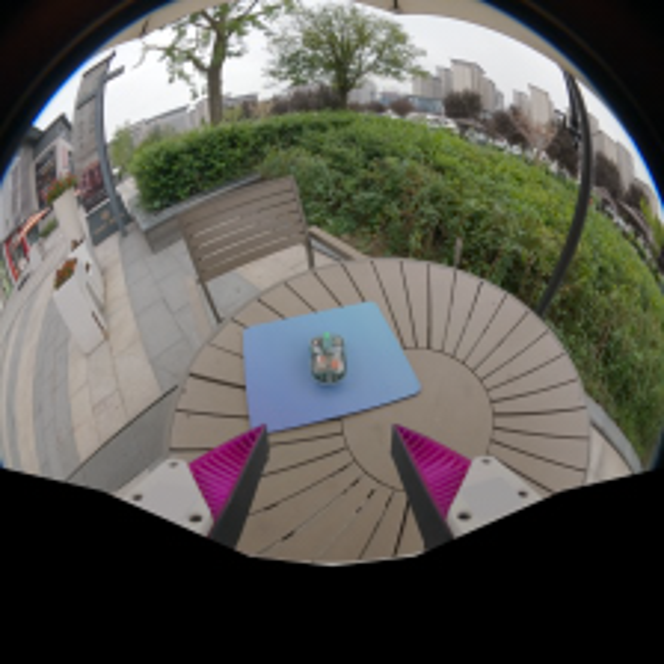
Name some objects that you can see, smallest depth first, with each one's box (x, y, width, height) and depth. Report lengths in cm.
- blue placemat: [243, 302, 178, 131]; 38.8 cm
- brown wooden chair: [178, 178, 136, 145]; 85.4 cm

